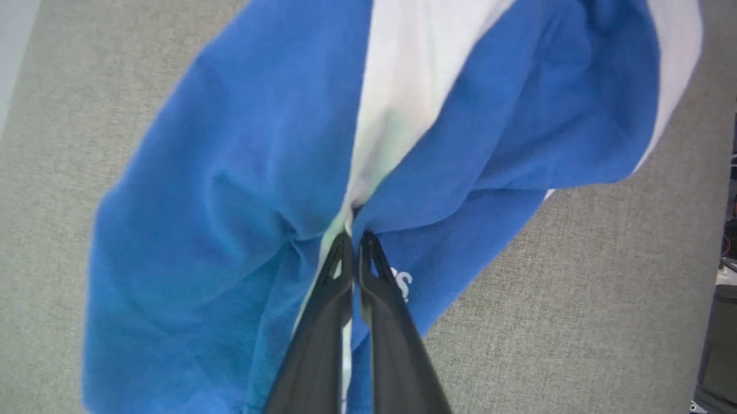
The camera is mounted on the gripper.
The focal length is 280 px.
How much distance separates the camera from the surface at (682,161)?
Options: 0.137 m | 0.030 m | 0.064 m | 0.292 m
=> 0.137 m
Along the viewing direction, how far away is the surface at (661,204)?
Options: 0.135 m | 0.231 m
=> 0.135 m
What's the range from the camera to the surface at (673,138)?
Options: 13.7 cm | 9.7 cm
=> 13.7 cm
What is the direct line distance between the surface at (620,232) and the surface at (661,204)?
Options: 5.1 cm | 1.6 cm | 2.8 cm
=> 2.8 cm
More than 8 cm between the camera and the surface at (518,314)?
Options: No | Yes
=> Yes
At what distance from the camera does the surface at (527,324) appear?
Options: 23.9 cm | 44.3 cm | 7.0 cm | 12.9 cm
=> 12.9 cm
